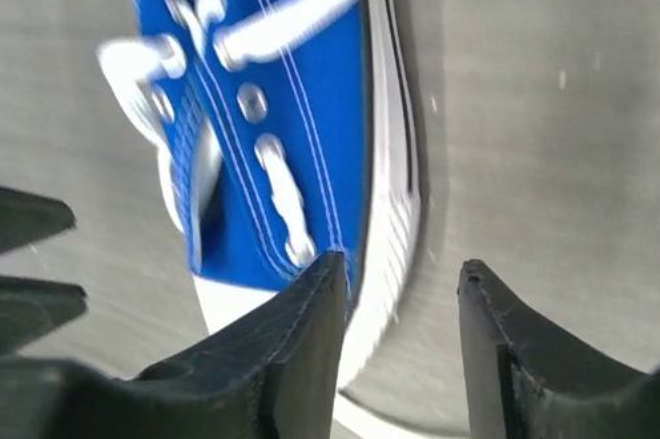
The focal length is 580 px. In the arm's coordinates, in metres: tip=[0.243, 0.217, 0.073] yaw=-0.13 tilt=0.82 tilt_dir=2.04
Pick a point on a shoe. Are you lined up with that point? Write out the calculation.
Shoe: at (257, 80)
Going straight down, the gripper lands at: (491, 217)
Error right in the image ~ -0.062 m
Error up in the image ~ 0.046 m
Image right, in the arm's axes = (cos(yaw), sin(yaw)) = (cos(-0.13), sin(-0.13)) = (0.992, -0.130)
Image up, in the arm's axes = (-sin(yaw), cos(yaw)) = (0.130, 0.992)
Move = error right * image right + error up * image up = -0.062 * (0.992, -0.130) + 0.046 * (0.130, 0.992) = (-0.056, 0.054) m
Goal = tip + move = (0.243, 0.217) + (-0.056, 0.054) = (0.187, 0.271) m
Distance to move = sqrt((-0.056)**2 + 0.054**2) = 0.078 m
Lined up (within 0.02 m)? 0.078 >= 0.02, so no
